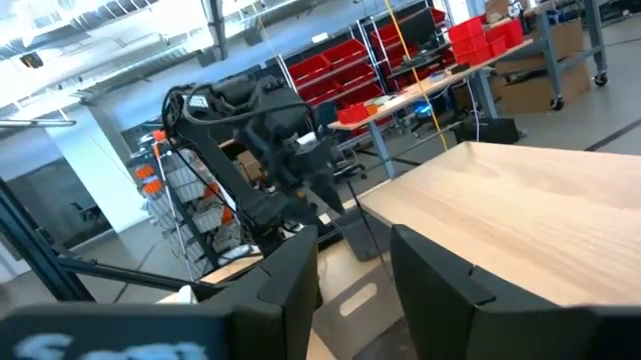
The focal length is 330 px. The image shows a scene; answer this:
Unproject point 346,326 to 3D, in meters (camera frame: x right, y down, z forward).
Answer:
(0.034, 0.202, 0.449)

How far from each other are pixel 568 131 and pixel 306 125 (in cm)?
279.1

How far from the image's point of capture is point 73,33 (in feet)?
10.285

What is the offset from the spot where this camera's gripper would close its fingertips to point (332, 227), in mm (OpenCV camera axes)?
(12, 83, 605)

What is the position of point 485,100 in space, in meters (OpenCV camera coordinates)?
(1.466, -0.726, 2.893)

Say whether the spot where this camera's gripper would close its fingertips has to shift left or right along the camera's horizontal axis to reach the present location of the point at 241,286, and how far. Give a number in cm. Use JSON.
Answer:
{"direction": "left", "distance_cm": 2.6}

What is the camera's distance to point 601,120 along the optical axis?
2.408 metres

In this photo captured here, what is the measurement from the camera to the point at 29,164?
4.186 metres

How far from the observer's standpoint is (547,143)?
244.4 centimetres

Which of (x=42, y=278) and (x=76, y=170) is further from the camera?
(x=76, y=170)

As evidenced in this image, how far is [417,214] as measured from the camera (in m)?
0.354

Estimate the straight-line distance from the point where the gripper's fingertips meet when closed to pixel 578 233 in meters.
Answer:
0.213

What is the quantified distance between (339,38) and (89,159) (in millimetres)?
3657

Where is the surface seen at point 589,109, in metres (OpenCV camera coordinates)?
(2.203, -0.592, 2.644)

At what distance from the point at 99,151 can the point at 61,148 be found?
0.453 m

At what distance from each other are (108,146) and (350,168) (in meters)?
3.300

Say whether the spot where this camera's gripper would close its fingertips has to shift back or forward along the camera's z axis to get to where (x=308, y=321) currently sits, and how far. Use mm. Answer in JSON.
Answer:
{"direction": "back", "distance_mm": 25}

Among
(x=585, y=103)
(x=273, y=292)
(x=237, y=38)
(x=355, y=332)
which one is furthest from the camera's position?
(x=237, y=38)

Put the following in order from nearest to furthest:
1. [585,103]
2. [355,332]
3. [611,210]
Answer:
1. [611,210]
2. [355,332]
3. [585,103]

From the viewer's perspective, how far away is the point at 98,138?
4303mm

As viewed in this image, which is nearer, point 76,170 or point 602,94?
point 602,94

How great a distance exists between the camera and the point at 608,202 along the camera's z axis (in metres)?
0.248

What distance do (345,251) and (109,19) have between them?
146.78 inches

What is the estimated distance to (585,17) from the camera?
292.6cm

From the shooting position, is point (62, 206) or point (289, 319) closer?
point (289, 319)

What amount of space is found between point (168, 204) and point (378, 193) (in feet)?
7.423

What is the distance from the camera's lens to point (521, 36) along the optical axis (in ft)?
8.164
